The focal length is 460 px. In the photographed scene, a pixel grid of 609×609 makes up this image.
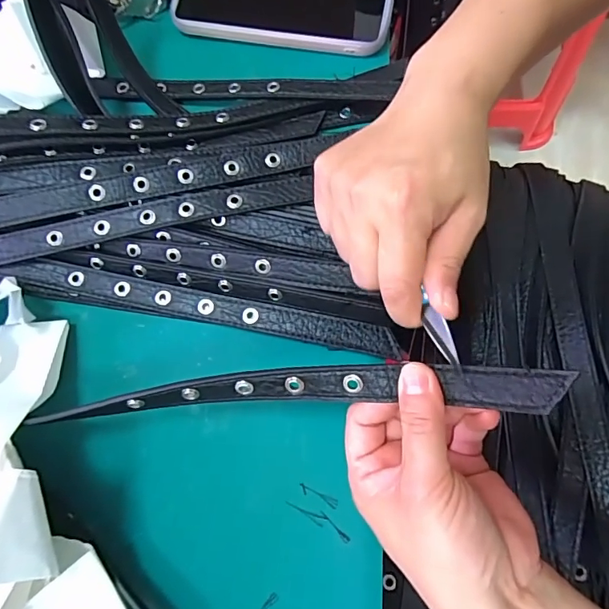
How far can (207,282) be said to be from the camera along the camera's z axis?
0.977 feet

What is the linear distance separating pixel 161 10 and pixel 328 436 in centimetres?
36.8

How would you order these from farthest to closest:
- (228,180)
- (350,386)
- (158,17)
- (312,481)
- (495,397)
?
(158,17) → (228,180) → (312,481) → (350,386) → (495,397)

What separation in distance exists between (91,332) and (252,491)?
149 mm

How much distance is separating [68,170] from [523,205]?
351mm

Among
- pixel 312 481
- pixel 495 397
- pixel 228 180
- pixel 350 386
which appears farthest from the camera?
pixel 228 180

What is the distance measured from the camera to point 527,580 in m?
0.20

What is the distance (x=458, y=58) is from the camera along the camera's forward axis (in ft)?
0.72

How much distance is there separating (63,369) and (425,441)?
0.761 feet

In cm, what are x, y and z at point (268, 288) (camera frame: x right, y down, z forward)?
(-2.3, -1.1, 29.0)

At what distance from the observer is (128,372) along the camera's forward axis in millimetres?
299

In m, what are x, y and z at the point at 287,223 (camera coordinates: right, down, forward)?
(-0.011, -0.052, 0.295)

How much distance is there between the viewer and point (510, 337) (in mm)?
332

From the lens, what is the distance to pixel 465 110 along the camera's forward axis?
21.3 cm

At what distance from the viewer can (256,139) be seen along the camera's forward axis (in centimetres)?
32.5

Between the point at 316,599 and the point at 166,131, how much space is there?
30.4 centimetres

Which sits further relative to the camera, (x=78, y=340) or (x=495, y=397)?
(x=78, y=340)

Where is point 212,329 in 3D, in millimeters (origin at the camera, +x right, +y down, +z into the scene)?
(-60, 16, 301)

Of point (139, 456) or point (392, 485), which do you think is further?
point (139, 456)

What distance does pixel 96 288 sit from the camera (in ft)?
1.01

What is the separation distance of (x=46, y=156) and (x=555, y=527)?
406 mm

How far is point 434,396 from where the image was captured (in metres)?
0.21

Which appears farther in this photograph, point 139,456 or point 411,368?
point 139,456
